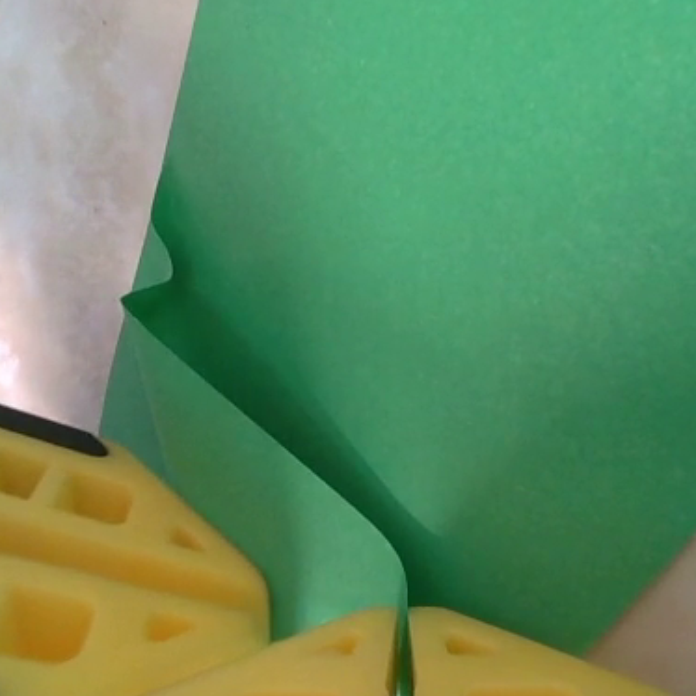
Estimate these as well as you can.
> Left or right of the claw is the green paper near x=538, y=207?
right
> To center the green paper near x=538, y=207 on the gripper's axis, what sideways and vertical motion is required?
right: 0.014 m and up: 0.054 m
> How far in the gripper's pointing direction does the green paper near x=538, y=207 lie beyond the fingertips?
0.007 m
